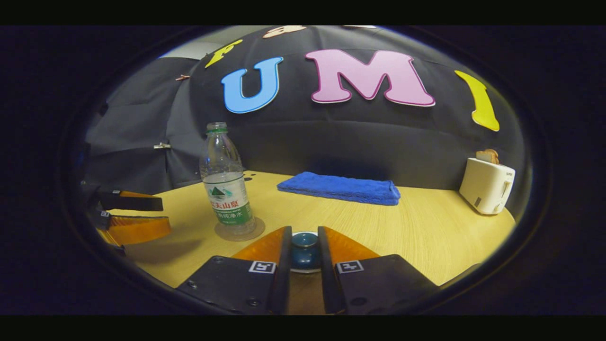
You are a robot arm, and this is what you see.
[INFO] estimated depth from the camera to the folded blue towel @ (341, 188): 0.38 meters
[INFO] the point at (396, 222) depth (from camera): 0.22 meters
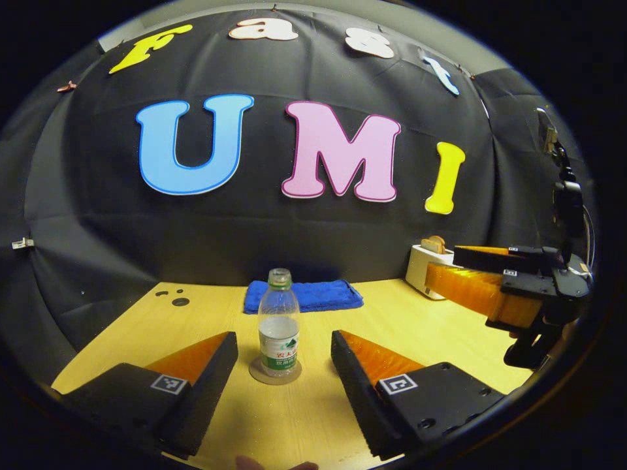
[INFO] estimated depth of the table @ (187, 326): 0.40 meters
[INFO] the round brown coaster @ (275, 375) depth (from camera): 0.28 meters
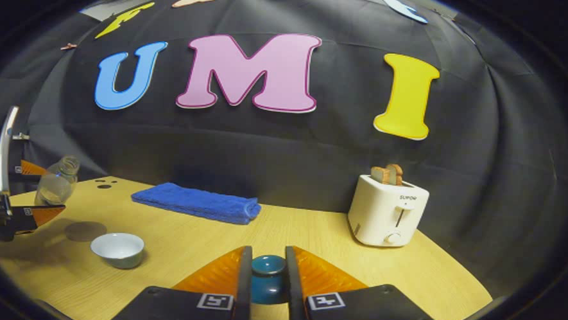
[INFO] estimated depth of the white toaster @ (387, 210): 0.32 meters
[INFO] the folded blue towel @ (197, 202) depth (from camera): 0.44 meters
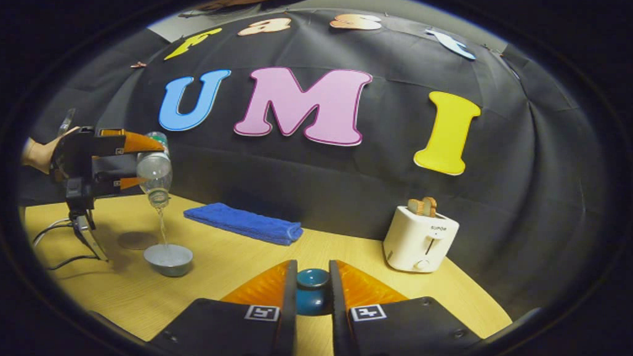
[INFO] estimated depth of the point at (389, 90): 0.44 meters
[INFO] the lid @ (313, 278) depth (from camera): 0.11 meters
